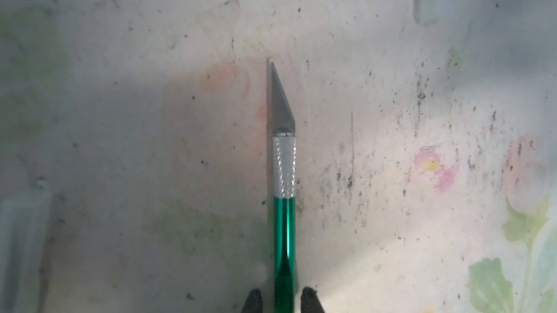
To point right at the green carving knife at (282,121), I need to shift 0.0 centimetres to the right and 5.5 centimetres up.
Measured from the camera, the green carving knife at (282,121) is 8.8 centimetres away.
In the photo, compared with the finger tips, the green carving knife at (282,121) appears higher.
